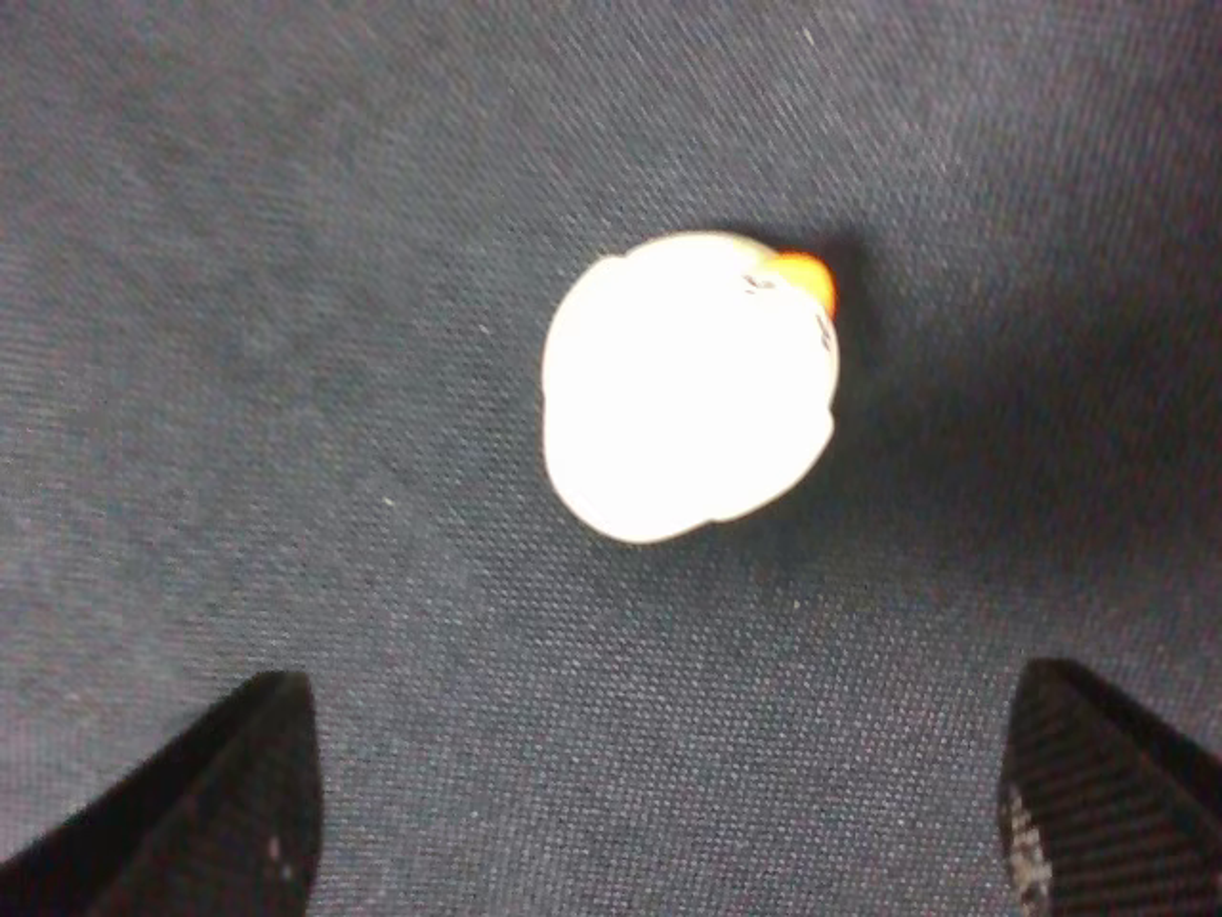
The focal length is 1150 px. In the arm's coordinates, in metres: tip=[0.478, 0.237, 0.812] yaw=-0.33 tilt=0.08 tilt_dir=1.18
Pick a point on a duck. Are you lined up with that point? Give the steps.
Duck: at (688, 383)
Going straight down, the gripper lands at: (640, 538)
Gap right in the picture ≈ 0.006 m
Gap up in the picture ≈ 0.028 m
Picture right, in the arm's axes = (cos(yaw), sin(yaw)) = (cos(-0.33), sin(-0.33)) = (0.946, -0.324)
Picture up, in the arm's axes = (-sin(yaw), cos(yaw)) = (0.324, 0.946)
Move = gap right * picture right + gap up * picture up = 0.006 * (0.946, -0.324) + 0.028 * (0.324, 0.946) = (0.015, 0.025) m
Goal = tip + move = (0.478, 0.237) + (0.015, 0.025) = (0.493, 0.262) m
Distance to move = sqrt(0.015^2 + 0.025^2) = 0.029 m
Lined up (within 0.02 m)? 0.029 >= 0.02, so no
